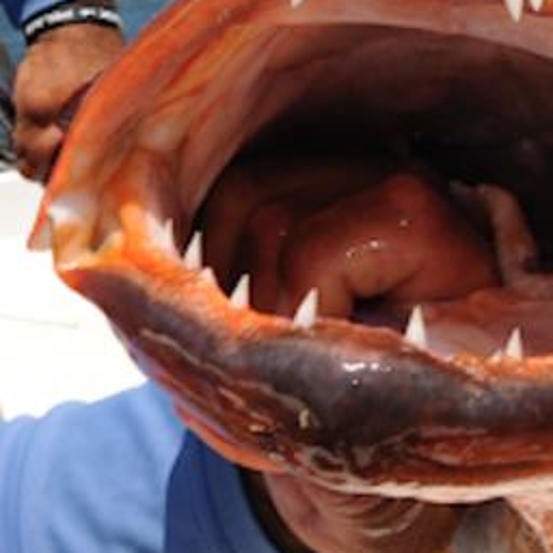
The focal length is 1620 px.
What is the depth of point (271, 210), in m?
0.73
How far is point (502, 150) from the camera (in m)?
0.87
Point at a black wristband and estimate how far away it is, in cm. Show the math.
Location: (70, 18)
Endpoints: (24, 24), (117, 14)
Span in the image = √((117 − 24)² + (24 − 14)²) = 94 px
Actual span ≈ 6.3 cm
Depth = focal length × actual span / span in the image = 1620 × 6.3 / 94 = 108.6 cm
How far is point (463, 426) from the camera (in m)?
0.57
